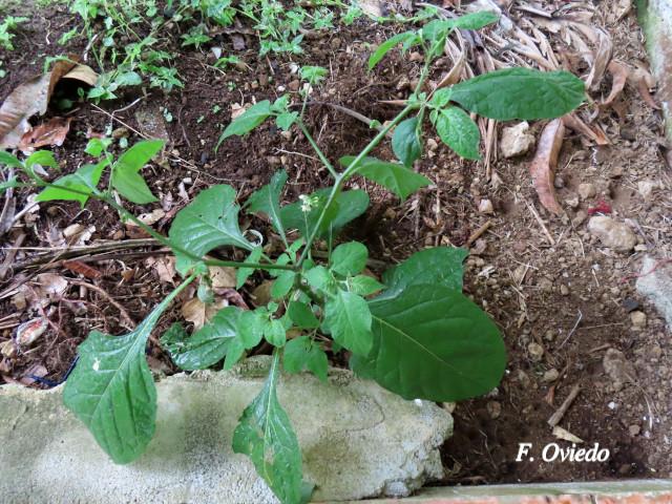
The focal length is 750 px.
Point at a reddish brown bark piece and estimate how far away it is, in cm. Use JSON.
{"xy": [548, 165], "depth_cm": 83.1}
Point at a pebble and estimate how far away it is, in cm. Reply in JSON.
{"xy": [612, 233], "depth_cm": 80.2}
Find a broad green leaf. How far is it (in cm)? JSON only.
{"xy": [118, 387], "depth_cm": 62.9}
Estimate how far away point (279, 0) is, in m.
0.953
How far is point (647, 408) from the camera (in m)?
0.729
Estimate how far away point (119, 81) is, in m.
0.851
